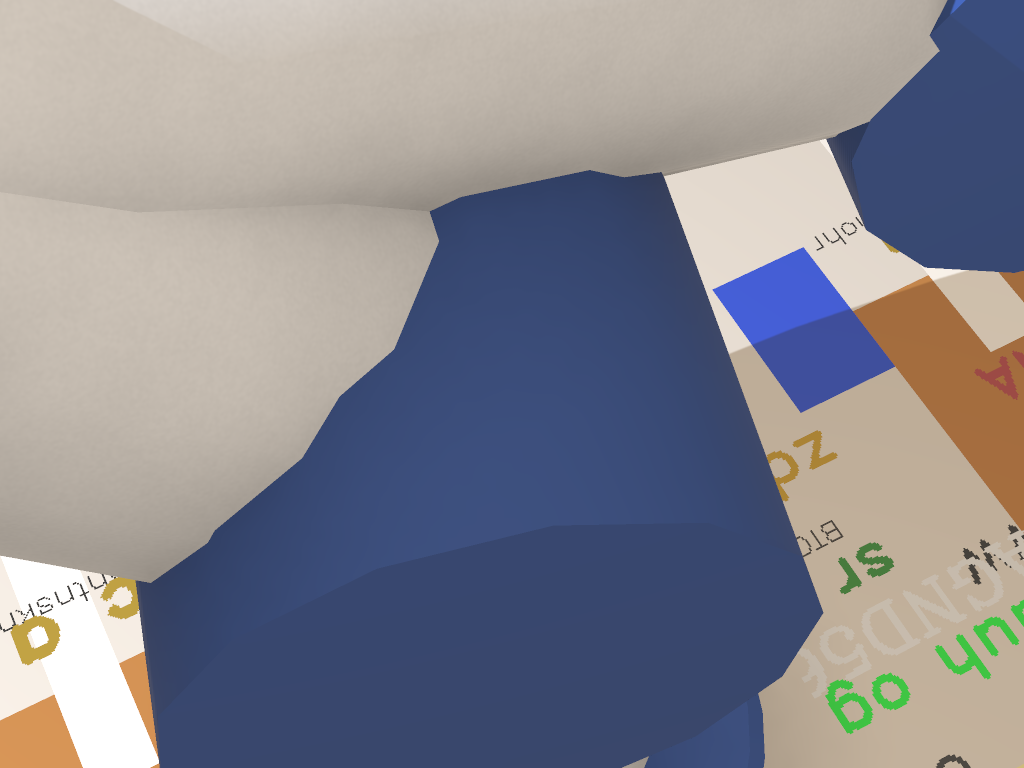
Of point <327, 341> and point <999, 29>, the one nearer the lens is point <327, 341>.
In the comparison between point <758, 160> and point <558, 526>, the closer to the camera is point <558, 526>.
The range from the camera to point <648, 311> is 26 centimeters.
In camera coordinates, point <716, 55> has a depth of 27 centimeters.
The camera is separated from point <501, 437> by 23 centimeters.
